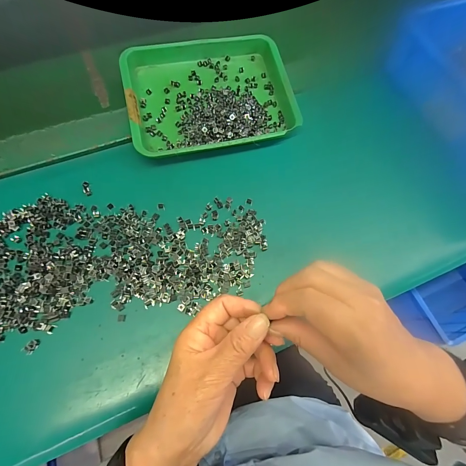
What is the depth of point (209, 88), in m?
0.347
